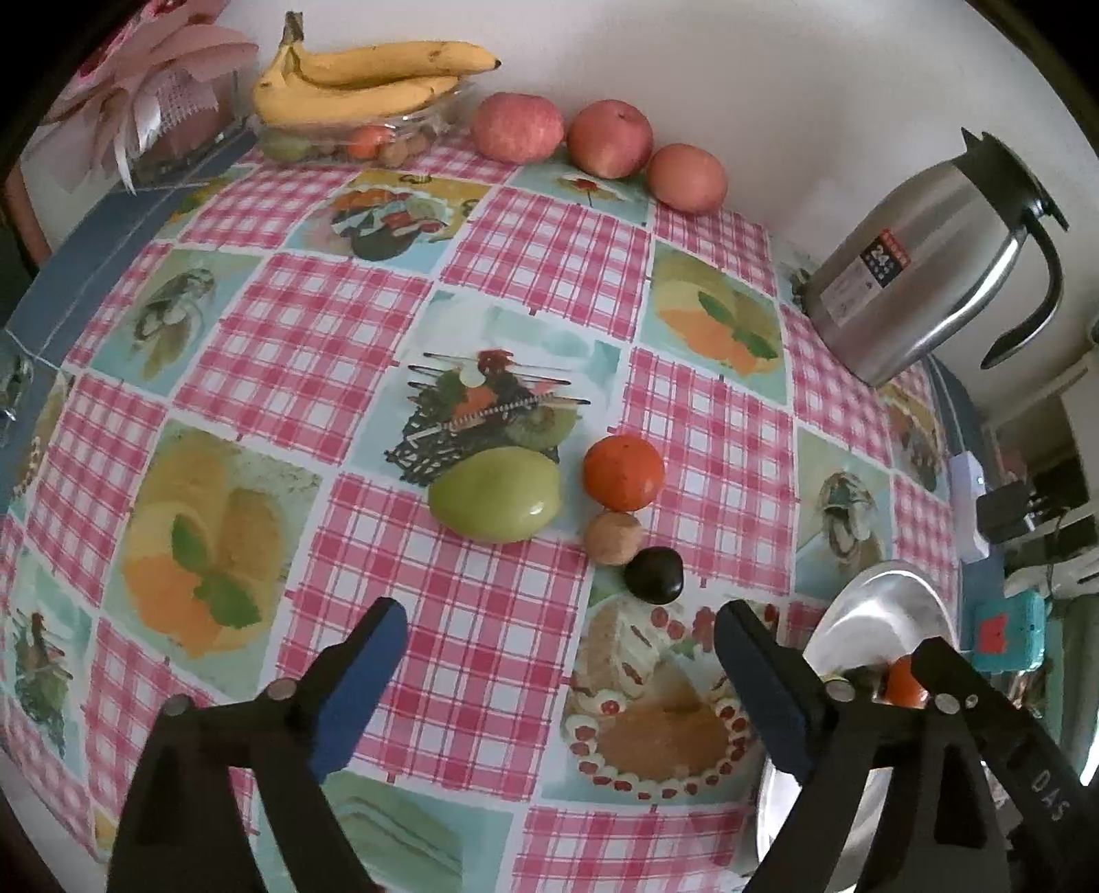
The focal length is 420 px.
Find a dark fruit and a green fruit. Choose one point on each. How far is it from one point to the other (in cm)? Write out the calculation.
Dark fruit: pixel (654, 575), depth ≈ 17.8 cm
Green fruit: pixel (501, 494), depth ≈ 15.8 cm
Gap in the image plane ≈ 7.3 cm
Depth gap = 17.8 - 15.8 = 2.0 cm
Distance = sqrt(gap in the image plane^2 + depth gap^2) = sqrt(7.3^2 + 2.0^2) = 7.6 cm
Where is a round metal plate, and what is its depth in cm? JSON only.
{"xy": [891, 606], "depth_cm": 21.9}
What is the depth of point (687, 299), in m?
0.263
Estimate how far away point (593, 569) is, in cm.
19.1
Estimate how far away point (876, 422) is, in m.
0.285
